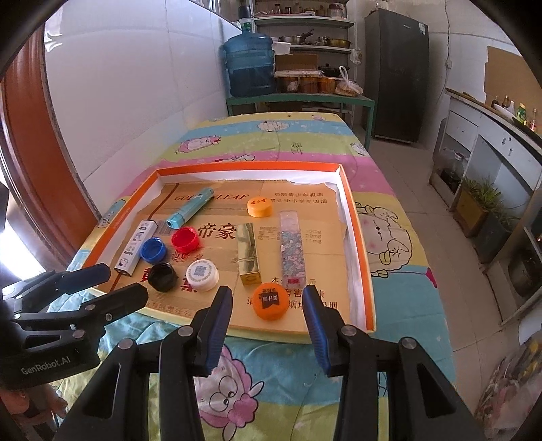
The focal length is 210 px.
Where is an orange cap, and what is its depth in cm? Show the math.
Location: (270, 297)
Endpoints: (252, 301), (288, 301)
Size in the image = 288 - 252 = 36 px
Actual size ≈ 2.9 cm
Depth = focal length × actual size / size in the image = 210 × 2.9 / 36 = 16.9 cm
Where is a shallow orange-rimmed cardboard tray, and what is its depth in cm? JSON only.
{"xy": [313, 189], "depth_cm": 27.3}
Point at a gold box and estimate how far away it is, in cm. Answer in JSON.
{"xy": [247, 256], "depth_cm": 18.1}
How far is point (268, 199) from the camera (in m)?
0.241
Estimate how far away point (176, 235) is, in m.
0.213
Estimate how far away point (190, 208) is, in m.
0.240
